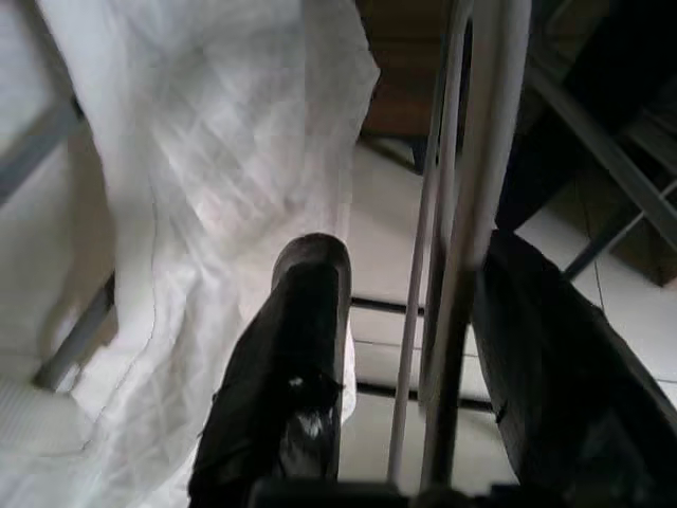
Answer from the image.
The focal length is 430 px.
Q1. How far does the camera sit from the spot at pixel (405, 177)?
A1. Approx. 89.1 centimetres

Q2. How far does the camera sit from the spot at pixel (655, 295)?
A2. Approx. 81.8 centimetres

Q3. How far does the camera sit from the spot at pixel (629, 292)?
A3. Approx. 82.1 centimetres

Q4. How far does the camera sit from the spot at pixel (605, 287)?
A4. Approx. 82.4 centimetres

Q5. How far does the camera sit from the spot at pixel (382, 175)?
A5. Approx. 89.2 centimetres

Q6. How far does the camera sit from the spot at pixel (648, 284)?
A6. Approx. 82.8 centimetres

